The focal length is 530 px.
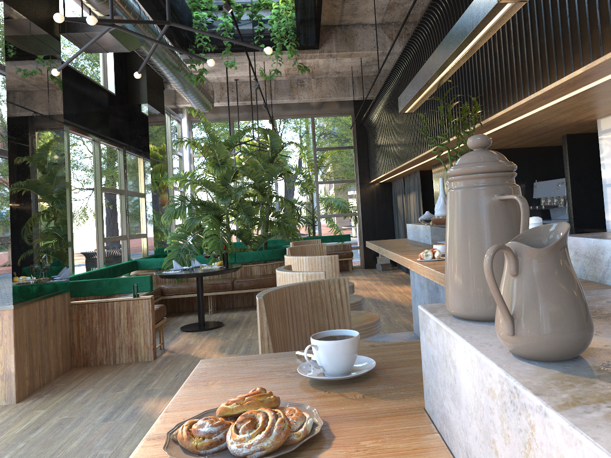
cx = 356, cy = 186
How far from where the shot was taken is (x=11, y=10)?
4492 mm

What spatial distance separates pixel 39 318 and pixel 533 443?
5249mm

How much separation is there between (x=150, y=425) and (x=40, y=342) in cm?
177

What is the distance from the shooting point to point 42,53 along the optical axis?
4993 millimetres

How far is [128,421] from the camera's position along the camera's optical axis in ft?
12.1

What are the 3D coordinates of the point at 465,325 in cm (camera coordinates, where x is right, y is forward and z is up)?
(13, 63, -16)

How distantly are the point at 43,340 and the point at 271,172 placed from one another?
475 centimetres

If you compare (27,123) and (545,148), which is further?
(545,148)

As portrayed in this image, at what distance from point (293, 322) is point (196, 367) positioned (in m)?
0.67

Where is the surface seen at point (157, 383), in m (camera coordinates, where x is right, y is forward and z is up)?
(-1.68, 4.51, -1.68)

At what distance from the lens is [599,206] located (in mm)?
5595

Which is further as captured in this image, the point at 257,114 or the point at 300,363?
the point at 257,114

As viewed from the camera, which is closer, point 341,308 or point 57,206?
point 341,308

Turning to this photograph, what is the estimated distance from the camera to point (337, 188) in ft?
42.1

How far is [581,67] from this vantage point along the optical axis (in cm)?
295

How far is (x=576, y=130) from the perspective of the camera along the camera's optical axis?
212 inches

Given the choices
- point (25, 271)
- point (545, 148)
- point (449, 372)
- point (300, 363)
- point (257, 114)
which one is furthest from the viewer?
point (257, 114)

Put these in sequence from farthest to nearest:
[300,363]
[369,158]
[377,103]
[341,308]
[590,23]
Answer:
[369,158], [377,103], [590,23], [341,308], [300,363]

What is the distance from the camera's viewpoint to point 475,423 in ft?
1.73

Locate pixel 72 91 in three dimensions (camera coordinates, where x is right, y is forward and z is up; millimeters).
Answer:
(-3375, 6302, 1132)

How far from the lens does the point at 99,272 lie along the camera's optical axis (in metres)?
6.64

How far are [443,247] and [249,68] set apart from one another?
7890 mm

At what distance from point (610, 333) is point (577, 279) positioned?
120 millimetres
